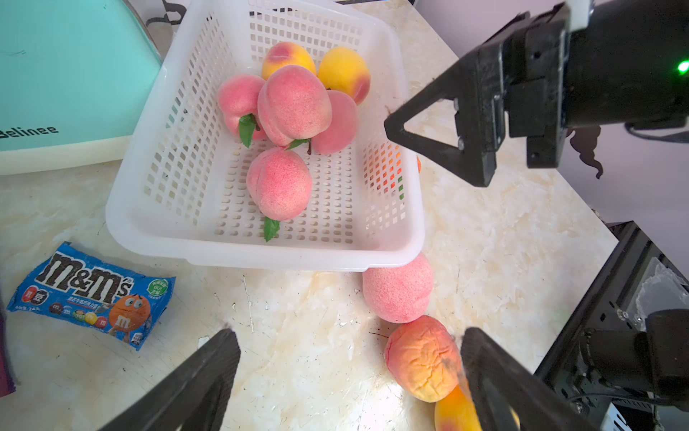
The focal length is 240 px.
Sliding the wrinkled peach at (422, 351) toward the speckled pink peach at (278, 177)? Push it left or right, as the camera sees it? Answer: left
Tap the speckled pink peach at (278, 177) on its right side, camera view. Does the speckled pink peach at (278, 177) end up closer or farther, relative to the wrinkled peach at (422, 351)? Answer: farther
